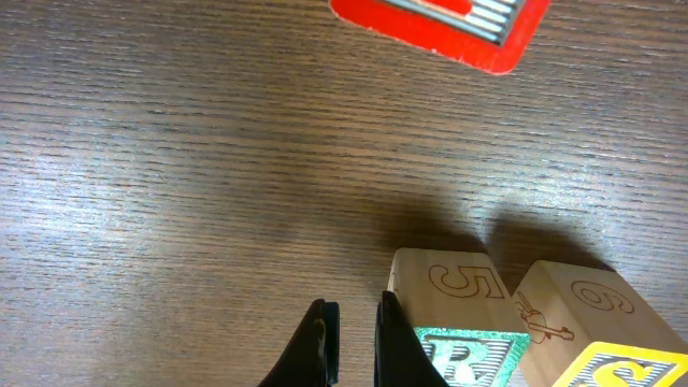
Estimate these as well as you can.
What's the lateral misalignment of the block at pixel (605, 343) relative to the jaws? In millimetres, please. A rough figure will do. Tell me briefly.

Should be 66 mm right.

